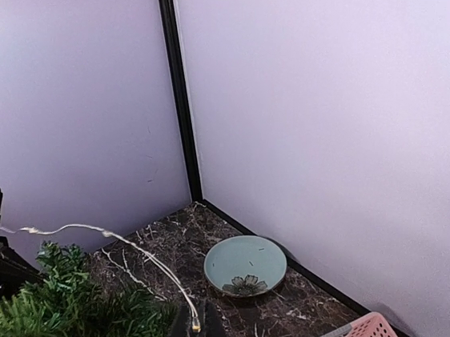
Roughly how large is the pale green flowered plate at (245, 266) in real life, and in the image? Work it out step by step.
True size ≈ 19.7 cm
Opposite edges: (203, 266), (287, 266)
Size in pixels = 287 - 203 = 84 px
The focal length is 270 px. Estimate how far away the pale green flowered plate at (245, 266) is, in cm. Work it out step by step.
Distance from the camera = focal length × true size / size in pixels = 270 × 19.7 / 84 = 63.3 cm
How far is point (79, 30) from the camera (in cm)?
57.6
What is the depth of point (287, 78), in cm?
47.5
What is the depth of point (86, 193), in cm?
73.9
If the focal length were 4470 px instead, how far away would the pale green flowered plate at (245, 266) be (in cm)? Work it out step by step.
Distance from the camera = focal length × true size / size in pixels = 4470 × 19.7 / 84 = 1048.3 cm
